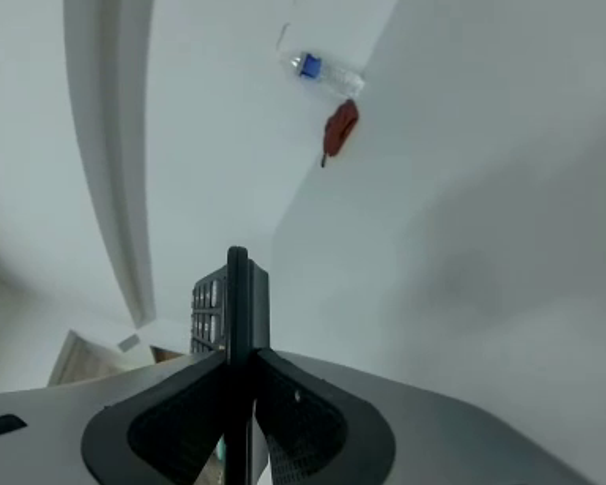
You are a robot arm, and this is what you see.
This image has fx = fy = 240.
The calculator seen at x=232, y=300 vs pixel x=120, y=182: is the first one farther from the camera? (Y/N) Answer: N
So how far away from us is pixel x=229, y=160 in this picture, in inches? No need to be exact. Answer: About 27 inches from the camera.
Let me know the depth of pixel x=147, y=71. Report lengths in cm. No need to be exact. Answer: Depth: 44 centimeters.
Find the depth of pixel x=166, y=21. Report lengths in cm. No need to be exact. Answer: 36 centimeters or so.
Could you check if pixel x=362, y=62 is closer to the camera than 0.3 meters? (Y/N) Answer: N
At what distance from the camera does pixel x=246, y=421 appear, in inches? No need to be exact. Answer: The camera is 4 inches from pixel x=246, y=421.
